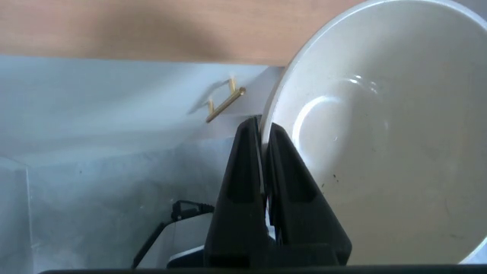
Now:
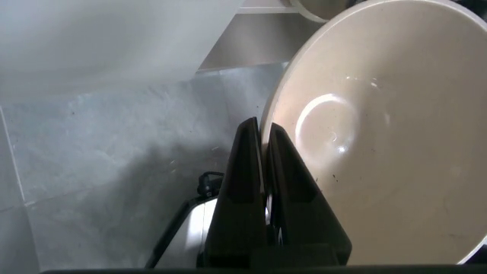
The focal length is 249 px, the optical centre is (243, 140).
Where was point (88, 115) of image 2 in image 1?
[92, 173]
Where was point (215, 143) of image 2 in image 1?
[190, 197]
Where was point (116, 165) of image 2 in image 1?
[109, 214]
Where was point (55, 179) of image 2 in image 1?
[59, 224]
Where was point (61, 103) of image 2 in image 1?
[72, 164]
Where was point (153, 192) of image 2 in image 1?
[136, 236]
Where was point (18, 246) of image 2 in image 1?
out of view
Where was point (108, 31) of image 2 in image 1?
[129, 137]
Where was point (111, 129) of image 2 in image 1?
[108, 184]
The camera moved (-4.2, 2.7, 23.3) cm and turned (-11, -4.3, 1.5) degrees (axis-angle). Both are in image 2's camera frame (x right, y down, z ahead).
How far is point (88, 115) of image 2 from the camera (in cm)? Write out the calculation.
Same point in image 1: (92, 173)
Lens distortion: small
Corrected for the turn = (92, 173) rotated by (11, 4.3, -1.5) degrees = (118, 128)
Disparity in x = 118 − 88 = 30 px
Pixels from centre = 118 − 243 = -125 px
Depth = (focal length × move right − pixels from centre × move ahead) / disparity = (249 × (-4.2) − (-125) × 23.3) / 30 = (-1045.8 − (-2912.5)) / 30 = 1866.7 / 30 = 62.2 cm
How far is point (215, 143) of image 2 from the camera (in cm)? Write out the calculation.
Same point in image 1: (190, 197)
Lens distortion: small
Corrected for the turn = (190, 197) rotated by (11, 4.3, -1.5) degrees = (211, 149)
Disparity in y = 149 − 143 = 6 px, too small to triangulate
Depth ≈ 76.3 cm
